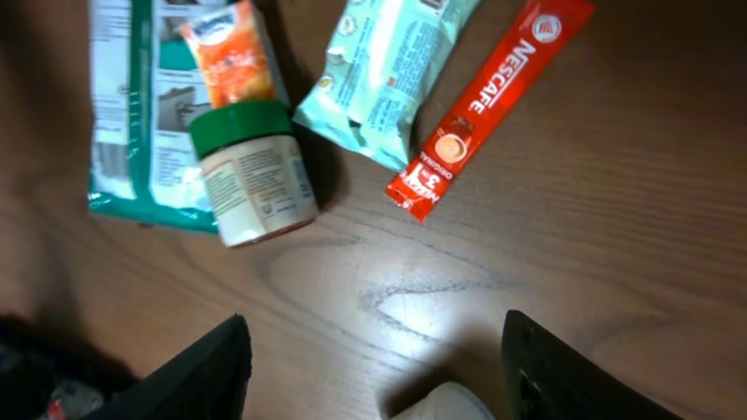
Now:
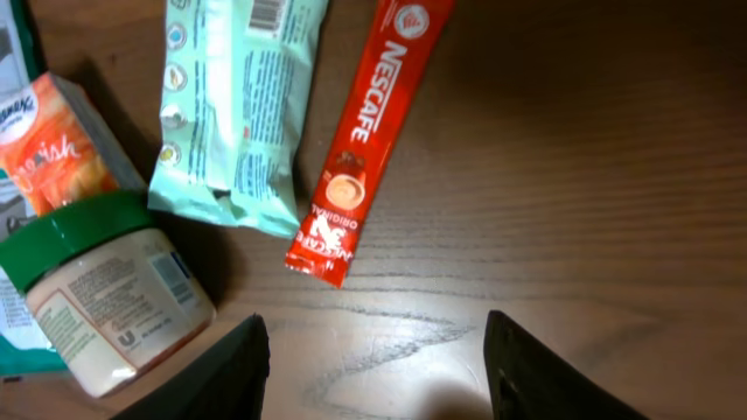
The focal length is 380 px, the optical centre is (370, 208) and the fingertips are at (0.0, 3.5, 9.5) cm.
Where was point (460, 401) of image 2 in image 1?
[485, 338]
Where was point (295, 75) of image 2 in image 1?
[442, 48]
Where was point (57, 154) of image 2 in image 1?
[241, 62]
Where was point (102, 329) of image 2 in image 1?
[252, 197]
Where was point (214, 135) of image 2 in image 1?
[364, 78]
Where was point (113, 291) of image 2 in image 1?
[266, 172]
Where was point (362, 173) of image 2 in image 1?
[468, 137]
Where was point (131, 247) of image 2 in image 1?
[281, 146]
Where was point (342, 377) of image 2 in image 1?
[397, 294]
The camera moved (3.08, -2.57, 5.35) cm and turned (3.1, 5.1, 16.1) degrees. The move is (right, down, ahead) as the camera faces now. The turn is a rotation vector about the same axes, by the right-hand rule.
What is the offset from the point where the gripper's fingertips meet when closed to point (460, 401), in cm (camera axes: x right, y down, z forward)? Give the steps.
Match in image 1: (485, 338)
Lens distortion: small
With the camera's turn undone = (485, 338) rotated by (-3.1, -5.1, -16.1) degrees = (485, 325)
Parallax in y = 325 − 401 = -76 px
Pixels from centre = 325 − 208 = 117 px
Depth = (focal length × move down − pixels from centre × move ahead) / parallax = (380 × (-2.57) − 117 × 5.35) / (-76) = (-976.6 − 625.95) / (-76) = -1602.55 / (-76) = 21.1 cm
Right of the camera = (x − centre x) × depth / focal length = (460 − 370) × 21.1 / 380 = 5.0 cm
Down from the camera = (y − centre y) × depth / focal length = (401 − 208) × 21.1 / 380 = 10.7 cm
Offset = (right, down, depth) − fingertips = (5.0, 10.7, 21.1) − (0.0, 3.5, 9.5) = (5.0, 7.2, 11.6) cm
Is that point where the fingertips would close? no
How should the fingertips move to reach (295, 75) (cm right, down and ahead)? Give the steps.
Match in image 1: (442, 48)
Lens distortion: small
With the camera's turn undone = (442, 48) rotated by (-3.1, -5.1, -16.1) degrees = (364, 64)
Parallax in x = 364 − 295 = 69 px
Pixels from centre = 364 − 370 = -6 px
Depth = (focal length × move right − pixels from centre × move ahead) / parallax = (380 × 3.08 − (-6) × 5.35) / 69 = (1170.4 − (-32.1)) / 69 = 1202.5 / 69 = 17.4 cm
Right of the camera = (x − centre x) × depth / focal length = (295 − 370) × 17.4 / 380 = -3.4 cm
Down from the camera = (y − centre y) × depth / focal length = (75 − 208) × 17.4 / 380 = -6.1 cm
Offset = (right, down, depth) − fingertips = (-3.4, -6.1, 17.4) − (0.0, 3.5, 9.5) = (-3.4, -9.6, 7.9) cm
Is that point where the fingertips would close? no
